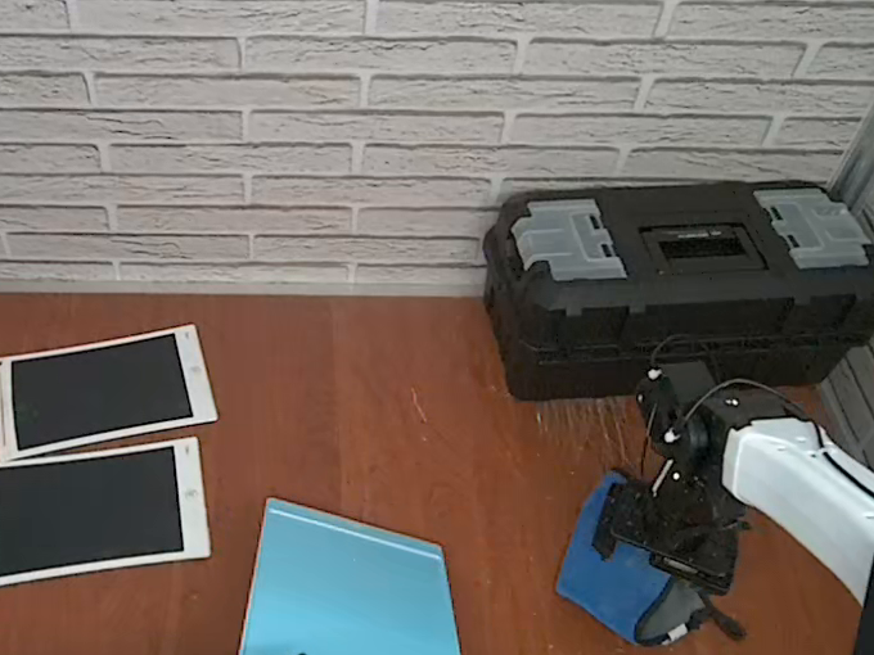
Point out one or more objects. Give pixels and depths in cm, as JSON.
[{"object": "small white drawing tablet", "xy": [112, 389], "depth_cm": 112.6}, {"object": "black plastic toolbox", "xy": [598, 289], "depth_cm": 99.9}]
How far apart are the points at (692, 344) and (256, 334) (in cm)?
51.7
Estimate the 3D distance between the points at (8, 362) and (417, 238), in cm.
53.9
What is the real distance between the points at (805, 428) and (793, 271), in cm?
42.8
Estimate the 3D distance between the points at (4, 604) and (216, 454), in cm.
27.8
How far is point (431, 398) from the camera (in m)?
1.122
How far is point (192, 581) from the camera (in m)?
0.962
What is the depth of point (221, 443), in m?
1.077
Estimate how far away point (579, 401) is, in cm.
112.3
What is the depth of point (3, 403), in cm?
110.5
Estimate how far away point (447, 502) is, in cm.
104.1
